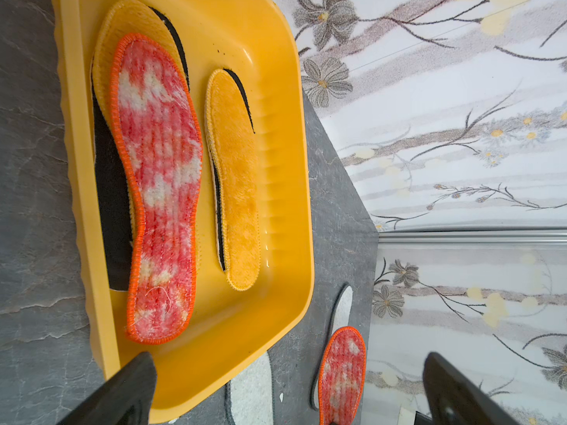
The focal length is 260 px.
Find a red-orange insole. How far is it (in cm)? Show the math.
Pixel: (154, 119)
Opposite edges: (129, 189), (199, 184)
Apparent size = sqrt((199 - 129)^2 + (189 - 184)^2) = 70 px
Actual size: about 5.5 cm
Distance from the camera = focal length * actual size / apparent size = 260 * 5.5 / 70 = 20.4 cm
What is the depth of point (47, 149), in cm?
18.1
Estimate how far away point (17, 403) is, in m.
0.166
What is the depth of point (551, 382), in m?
0.617
